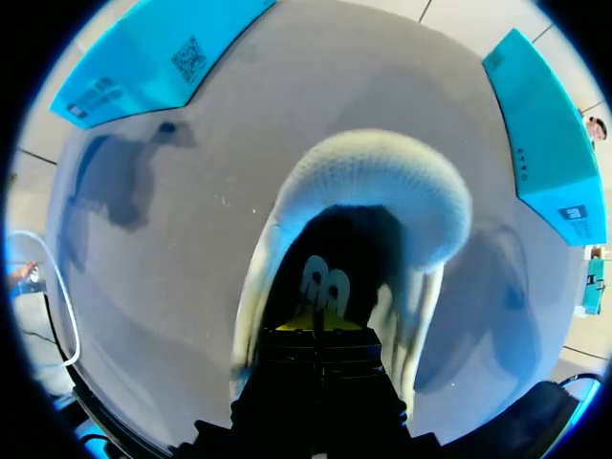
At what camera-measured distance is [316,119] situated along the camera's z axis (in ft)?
0.502

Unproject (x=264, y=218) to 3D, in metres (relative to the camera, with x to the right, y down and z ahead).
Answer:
(-0.042, -0.013, 0.148)

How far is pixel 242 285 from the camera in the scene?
0.145m

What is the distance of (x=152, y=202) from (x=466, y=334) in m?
0.347

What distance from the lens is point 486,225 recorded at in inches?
6.25

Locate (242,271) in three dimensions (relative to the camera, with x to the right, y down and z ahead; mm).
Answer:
(-60, 28, 146)

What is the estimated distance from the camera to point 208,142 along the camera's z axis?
0.485ft

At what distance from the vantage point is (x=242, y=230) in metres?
0.147

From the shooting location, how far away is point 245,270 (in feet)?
0.479

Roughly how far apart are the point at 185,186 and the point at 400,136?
7.73 inches

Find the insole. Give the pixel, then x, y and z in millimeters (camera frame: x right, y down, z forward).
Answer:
(320, 288), at (1, 31, 115)

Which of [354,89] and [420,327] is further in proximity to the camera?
[354,89]

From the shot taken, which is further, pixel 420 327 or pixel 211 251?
pixel 211 251

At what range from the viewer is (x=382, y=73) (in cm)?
15.9

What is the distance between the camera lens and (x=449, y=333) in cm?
15.3

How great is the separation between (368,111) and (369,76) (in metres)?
0.054

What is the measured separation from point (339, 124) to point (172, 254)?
0.185m
